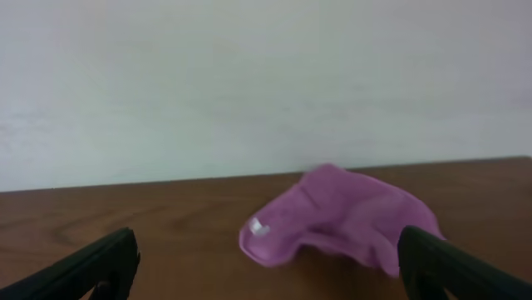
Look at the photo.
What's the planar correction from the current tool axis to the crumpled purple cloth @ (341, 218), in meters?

Move 0.114 m right and 0.191 m down.

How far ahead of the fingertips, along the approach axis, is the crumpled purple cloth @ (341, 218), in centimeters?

Estimated 25.2 cm.

